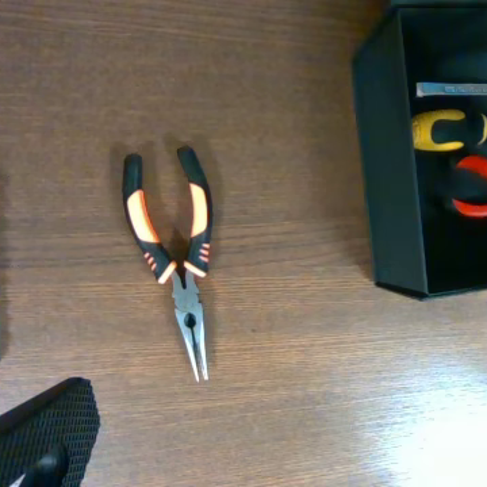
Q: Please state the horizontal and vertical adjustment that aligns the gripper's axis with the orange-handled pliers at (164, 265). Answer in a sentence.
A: Move the gripper 3.8 in to the left and 2.9 in down.
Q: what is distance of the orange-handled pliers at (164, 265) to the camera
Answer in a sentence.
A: It's 11.8 in away.
